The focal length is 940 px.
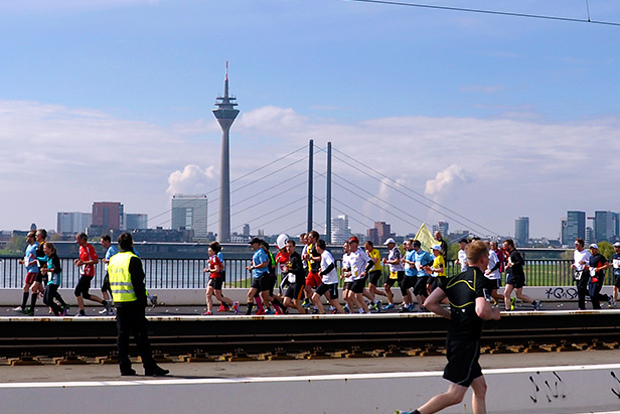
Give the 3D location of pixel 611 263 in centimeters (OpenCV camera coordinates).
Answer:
(771, 143, 2454)

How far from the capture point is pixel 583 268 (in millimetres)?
21946

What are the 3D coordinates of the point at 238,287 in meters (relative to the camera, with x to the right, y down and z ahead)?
(-2.04, 2.27, 26.69)

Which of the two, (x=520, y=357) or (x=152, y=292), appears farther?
(x=152, y=292)

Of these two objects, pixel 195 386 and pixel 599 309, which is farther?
pixel 599 309

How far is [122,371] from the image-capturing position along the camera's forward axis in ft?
33.6

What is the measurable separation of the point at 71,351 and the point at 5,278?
14.4m

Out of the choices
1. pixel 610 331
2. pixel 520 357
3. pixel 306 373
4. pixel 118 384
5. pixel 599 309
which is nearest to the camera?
pixel 118 384

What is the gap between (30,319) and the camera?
1365 cm

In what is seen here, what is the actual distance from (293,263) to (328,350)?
4.06 meters

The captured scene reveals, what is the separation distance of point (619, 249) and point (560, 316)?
6.21 m

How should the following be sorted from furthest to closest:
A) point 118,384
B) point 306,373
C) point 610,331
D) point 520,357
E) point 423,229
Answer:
point 423,229, point 610,331, point 520,357, point 306,373, point 118,384

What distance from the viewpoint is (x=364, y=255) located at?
62.2 feet

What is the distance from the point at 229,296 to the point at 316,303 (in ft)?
15.9

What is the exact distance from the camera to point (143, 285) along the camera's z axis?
1042cm

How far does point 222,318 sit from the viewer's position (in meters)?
14.3

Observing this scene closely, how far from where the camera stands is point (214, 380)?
8.80m

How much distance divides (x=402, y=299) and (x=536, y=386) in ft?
46.8

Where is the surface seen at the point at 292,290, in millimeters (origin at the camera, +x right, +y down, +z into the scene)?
(-334, 1561, 17747)

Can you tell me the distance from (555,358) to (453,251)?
58337 millimetres

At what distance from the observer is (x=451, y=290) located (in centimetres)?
774

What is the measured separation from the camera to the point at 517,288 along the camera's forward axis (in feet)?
70.9

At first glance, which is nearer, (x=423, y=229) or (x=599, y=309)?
(x=599, y=309)
